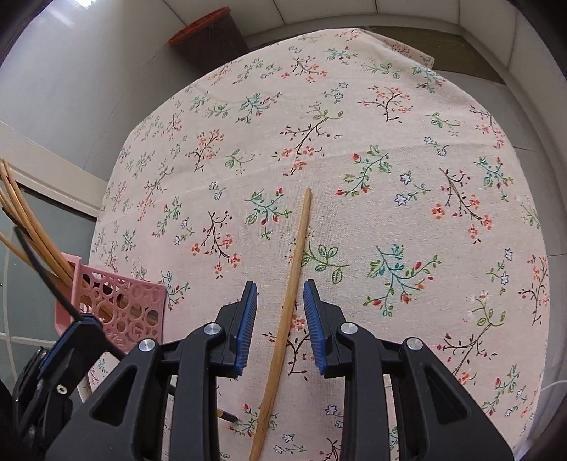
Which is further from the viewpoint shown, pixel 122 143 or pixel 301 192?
pixel 122 143

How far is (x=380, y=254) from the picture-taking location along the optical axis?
0.437ft

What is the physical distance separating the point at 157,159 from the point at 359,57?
0.30 meters

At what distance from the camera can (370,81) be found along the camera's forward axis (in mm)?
172

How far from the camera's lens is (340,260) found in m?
0.14

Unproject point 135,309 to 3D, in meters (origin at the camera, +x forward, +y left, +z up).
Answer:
(0.156, 0.128, -0.067)

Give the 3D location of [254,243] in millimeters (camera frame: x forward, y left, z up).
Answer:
(170, 20, -6)

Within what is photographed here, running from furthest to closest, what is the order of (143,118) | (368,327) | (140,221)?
1. (143,118)
2. (140,221)
3. (368,327)

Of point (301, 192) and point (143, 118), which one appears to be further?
point (143, 118)

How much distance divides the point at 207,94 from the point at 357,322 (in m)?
0.32

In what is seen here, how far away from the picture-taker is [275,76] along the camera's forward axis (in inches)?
8.35

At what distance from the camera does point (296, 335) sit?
13.9 cm

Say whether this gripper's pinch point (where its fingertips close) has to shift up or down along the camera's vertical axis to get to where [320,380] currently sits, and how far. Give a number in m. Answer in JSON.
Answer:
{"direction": "down", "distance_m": 0.062}

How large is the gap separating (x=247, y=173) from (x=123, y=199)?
236 mm

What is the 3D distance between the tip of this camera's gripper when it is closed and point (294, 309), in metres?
0.02

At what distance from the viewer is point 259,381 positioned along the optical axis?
137 millimetres

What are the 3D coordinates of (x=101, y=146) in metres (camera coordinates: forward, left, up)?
(0.400, 0.474, 0.236)

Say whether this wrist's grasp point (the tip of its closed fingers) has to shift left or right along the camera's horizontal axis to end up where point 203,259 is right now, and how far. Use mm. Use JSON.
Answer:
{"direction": "left", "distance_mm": 68}

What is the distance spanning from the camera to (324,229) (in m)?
0.15

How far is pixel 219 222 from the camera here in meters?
0.19

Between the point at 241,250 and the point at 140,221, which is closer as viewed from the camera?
the point at 241,250

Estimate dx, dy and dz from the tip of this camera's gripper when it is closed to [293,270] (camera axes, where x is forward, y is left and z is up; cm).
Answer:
(2.1, -0.8, 1.2)

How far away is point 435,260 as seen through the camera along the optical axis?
4.60 inches

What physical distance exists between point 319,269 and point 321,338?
7.3cm

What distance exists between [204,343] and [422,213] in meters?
0.15

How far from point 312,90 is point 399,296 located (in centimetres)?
20.7

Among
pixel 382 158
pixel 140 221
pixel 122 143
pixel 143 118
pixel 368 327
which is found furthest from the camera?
pixel 143 118
